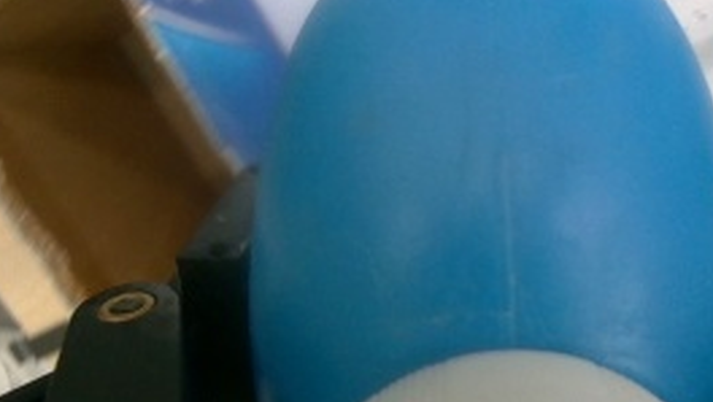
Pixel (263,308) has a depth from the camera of 7 cm.
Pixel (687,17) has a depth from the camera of 33 cm.
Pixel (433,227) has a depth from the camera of 6 cm.
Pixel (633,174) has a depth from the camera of 6 cm.
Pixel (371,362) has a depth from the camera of 6 cm.
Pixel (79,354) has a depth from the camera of 7 cm.
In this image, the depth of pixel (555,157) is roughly 6 cm.
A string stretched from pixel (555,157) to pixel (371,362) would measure 3 cm.
